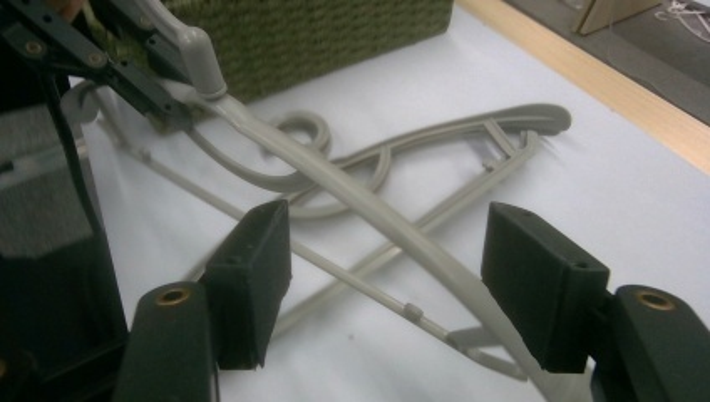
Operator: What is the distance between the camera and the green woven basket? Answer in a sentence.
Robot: Its depth is about 14.3in.
